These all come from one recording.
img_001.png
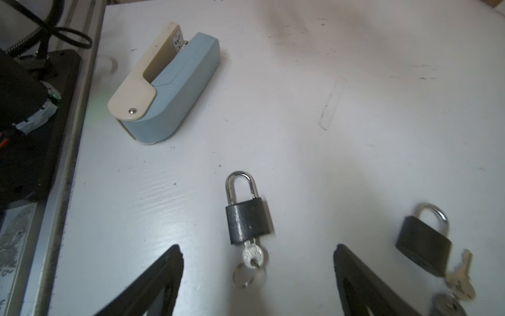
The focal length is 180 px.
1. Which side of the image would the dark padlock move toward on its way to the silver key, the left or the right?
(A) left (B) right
(A) left
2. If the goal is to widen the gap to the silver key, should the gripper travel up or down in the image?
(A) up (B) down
(A) up
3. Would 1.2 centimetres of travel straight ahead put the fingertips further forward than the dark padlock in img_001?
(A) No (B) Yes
(A) No
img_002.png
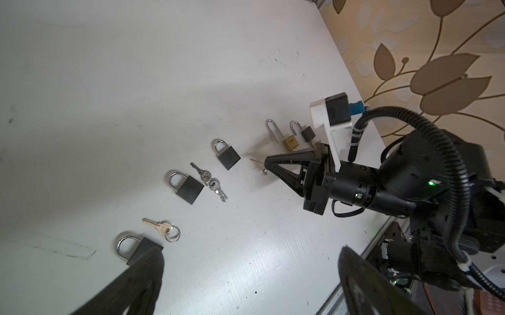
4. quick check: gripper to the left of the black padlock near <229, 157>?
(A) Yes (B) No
(B) No
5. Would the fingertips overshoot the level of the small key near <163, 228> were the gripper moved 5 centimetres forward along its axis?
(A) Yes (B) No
(B) No
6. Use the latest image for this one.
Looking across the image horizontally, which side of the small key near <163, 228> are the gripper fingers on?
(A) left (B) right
(B) right
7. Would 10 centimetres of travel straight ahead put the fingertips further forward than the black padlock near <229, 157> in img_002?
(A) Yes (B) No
(B) No
